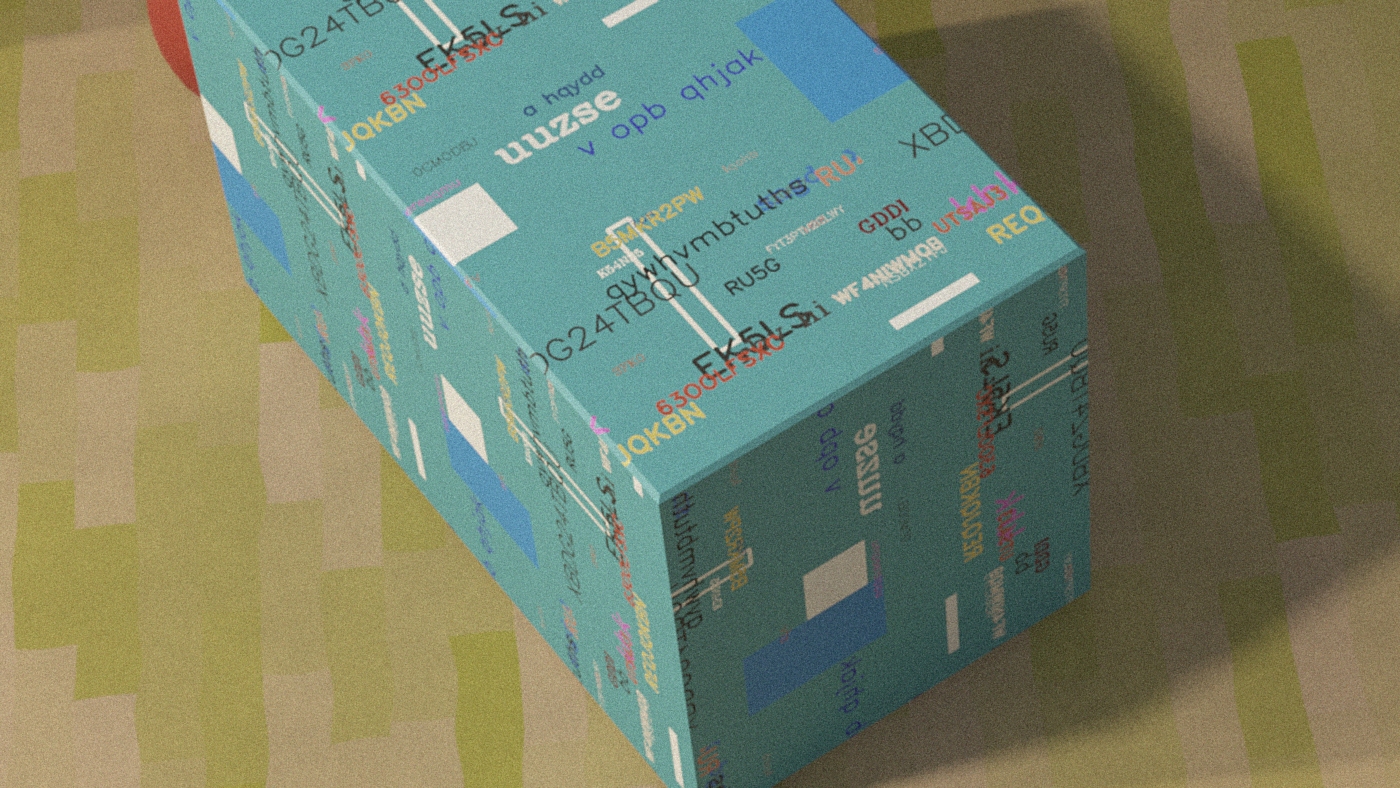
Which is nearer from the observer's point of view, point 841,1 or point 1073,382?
point 1073,382

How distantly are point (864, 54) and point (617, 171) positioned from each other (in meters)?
0.040

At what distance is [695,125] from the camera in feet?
2.104

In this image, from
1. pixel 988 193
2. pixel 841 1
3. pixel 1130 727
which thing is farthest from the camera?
pixel 841 1

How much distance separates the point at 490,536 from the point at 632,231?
7.2 centimetres

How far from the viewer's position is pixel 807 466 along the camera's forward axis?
61.7 cm

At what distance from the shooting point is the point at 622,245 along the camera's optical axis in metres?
0.629

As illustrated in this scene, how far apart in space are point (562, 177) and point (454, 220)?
0.054 feet

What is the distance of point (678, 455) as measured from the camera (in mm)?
605

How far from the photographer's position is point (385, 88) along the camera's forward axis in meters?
0.650

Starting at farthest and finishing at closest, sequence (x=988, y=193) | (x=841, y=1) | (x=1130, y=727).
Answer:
(x=841, y=1)
(x=1130, y=727)
(x=988, y=193)

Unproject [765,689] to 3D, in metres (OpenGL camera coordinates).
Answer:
(0.009, -0.042, -0.648)

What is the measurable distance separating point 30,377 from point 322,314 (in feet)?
0.179

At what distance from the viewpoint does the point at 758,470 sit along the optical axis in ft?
2.003

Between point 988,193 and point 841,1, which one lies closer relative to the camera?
point 988,193

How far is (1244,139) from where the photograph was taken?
73.8 cm

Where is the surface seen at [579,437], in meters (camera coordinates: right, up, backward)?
(-0.016, -0.006, -0.617)

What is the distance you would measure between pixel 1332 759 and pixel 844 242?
0.110 meters

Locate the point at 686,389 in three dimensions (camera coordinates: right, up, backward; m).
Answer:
(-0.002, 0.001, -0.612)

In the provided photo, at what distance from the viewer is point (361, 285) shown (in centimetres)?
67.4

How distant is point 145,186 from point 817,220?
0.162 m

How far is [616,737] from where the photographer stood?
2.216 ft
